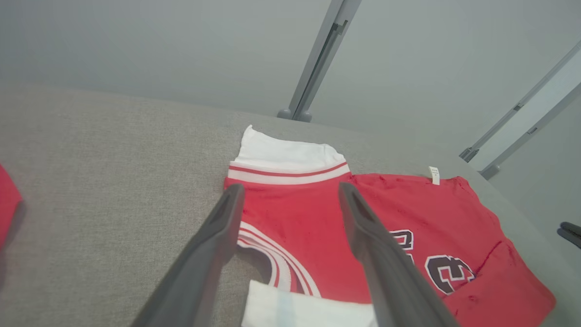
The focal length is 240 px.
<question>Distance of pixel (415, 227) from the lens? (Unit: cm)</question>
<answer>It's roughly 28.0 centimeters from the lens.</answer>
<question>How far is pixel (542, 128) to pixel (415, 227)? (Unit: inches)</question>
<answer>Close to 42.3 inches.</answer>
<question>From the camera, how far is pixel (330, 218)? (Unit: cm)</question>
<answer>Close to 24.0 centimeters.</answer>
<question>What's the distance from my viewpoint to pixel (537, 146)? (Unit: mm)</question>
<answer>892 millimeters or so.</answer>
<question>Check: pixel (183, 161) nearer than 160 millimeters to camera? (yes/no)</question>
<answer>no</answer>
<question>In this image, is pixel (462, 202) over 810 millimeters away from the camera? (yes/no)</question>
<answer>no</answer>
